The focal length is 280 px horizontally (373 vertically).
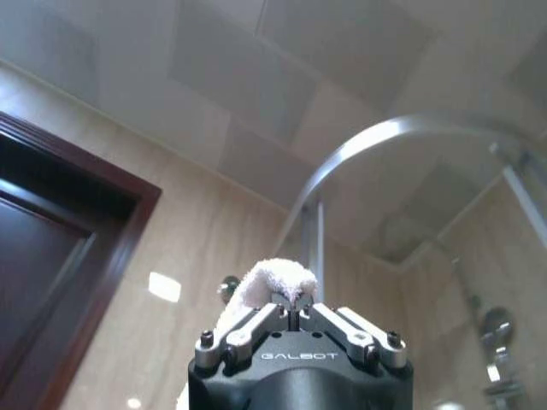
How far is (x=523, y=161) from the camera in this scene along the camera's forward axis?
79.7cm

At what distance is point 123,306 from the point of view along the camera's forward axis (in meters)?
0.99

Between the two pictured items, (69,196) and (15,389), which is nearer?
(15,389)

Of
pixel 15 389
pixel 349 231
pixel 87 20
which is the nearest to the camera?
pixel 15 389

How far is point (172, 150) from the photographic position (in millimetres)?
1449

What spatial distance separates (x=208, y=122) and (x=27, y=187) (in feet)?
2.54

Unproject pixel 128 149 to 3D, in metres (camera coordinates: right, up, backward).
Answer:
(-0.719, 0.218, -1.336)

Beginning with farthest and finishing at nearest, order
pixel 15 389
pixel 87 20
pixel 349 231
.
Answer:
pixel 349 231 → pixel 87 20 → pixel 15 389

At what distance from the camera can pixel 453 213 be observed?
139.2 cm

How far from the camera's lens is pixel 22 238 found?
1052 millimetres

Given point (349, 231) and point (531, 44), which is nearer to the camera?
point (531, 44)

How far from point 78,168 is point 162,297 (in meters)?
0.56

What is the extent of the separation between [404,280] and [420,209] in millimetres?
356

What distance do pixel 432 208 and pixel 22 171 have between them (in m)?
1.87

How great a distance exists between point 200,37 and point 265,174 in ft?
1.88

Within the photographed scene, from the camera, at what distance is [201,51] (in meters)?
1.17

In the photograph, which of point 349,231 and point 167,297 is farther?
point 349,231

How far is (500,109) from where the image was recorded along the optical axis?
45.10 inches

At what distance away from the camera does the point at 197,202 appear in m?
1.36

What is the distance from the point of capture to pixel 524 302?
100.2cm

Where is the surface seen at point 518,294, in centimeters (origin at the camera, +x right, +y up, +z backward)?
(89.1, -23.7, -102.8)

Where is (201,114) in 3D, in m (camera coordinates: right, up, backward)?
(-0.363, 0.338, -1.324)

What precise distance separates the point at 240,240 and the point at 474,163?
1099 mm
